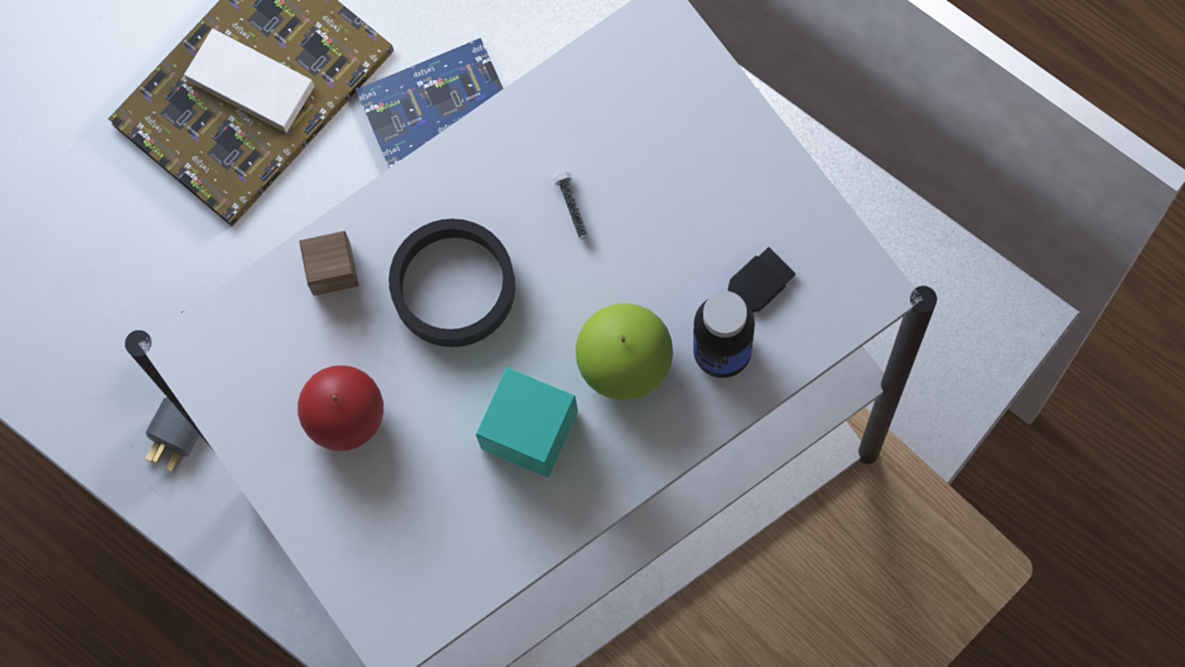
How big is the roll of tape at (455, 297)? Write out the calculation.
True size ≈ 9.6 cm
Endpoints: (436, 221), (467, 344)
Size in pixels = √((467 − 436)² + (344 − 221)²) = 127 px
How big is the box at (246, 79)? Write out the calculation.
True size ≈ 11.7 cm
Endpoints: (197, 53), (300, 107)
Size in pixels = √((300 − 197)² + (107 − 53)²) = 116 px
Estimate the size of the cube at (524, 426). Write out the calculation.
True size ≈ 6.1 cm
Endpoints: (510, 460), (543, 383)
Size in pixels = √((543 − 510)² + (460 − 383)²) = 84 px
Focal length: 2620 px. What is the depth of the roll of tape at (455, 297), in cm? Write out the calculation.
Depth = focal length × true size / size in pixels = 2620 × 9.6 / 127 = 198.0 cm
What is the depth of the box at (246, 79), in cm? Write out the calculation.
Depth = focal length × true size / size in pixels = 2620 × 11.7 / 116 = 264.3 cm
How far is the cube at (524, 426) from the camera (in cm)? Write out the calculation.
Depth = focal length × true size / size in pixels = 2620 × 6.1 / 84 = 190.3 cm
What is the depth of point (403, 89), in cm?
258.3
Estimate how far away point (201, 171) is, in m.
2.559
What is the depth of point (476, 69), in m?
2.585
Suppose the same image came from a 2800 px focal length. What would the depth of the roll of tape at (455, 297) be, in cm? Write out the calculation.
Depth = focal length × true size / size in pixels = 2800 × 9.6 / 127 = 211.7 cm
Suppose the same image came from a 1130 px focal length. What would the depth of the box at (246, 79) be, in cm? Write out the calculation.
Depth = focal length × true size / size in pixels = 1130 × 11.7 / 116 = 114.0 cm
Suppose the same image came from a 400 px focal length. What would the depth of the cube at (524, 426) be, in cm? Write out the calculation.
Depth = focal length × true size / size in pixels = 400 × 6.1 / 84 = 29.0 cm
